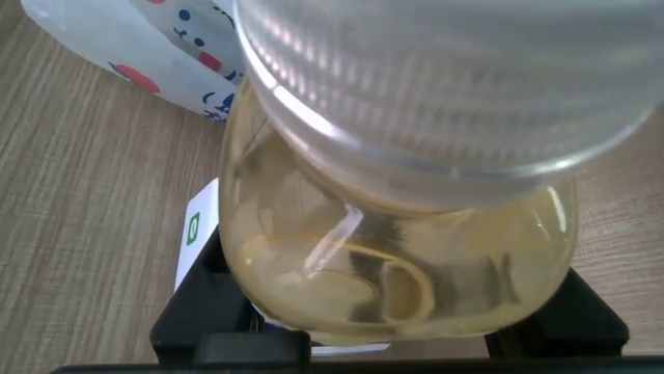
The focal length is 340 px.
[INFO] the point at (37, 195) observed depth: 0.17 meters
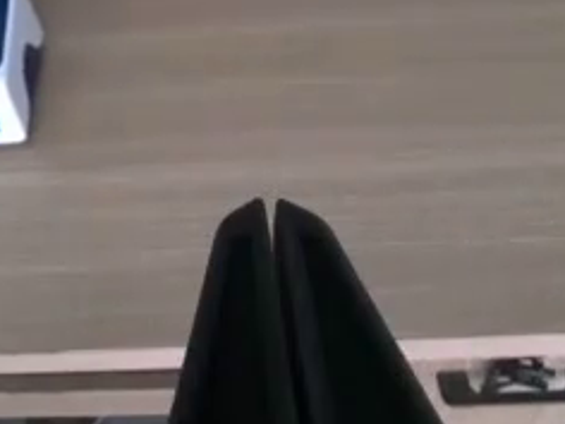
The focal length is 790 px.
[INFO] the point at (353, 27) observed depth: 0.58 meters
